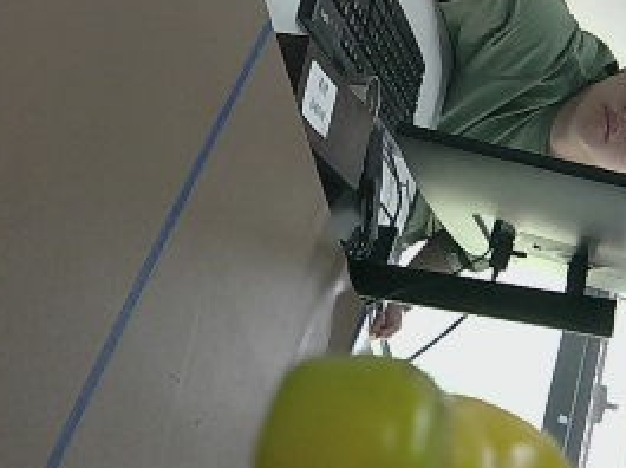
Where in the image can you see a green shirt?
(539, 55)

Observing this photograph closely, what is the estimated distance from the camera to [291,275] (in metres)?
0.881

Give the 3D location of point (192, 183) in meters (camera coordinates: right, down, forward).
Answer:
(-0.075, -0.032, 0.682)

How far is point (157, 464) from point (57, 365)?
15.8 centimetres

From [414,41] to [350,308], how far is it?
1.707 ft

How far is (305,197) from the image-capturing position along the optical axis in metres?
0.878

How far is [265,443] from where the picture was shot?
82 millimetres

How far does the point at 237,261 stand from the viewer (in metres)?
0.773

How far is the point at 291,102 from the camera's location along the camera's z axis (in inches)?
32.08

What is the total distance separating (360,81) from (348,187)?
0.116 meters

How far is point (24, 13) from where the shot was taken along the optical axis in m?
0.490

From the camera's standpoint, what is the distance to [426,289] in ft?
3.849

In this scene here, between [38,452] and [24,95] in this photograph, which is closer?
[24,95]

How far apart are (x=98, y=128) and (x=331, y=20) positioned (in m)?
0.592

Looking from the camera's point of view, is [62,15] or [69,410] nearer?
[62,15]

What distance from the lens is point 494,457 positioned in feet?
0.327

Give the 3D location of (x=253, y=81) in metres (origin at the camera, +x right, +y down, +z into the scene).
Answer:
(-0.040, -0.104, 0.742)

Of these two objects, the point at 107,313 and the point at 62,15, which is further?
the point at 107,313
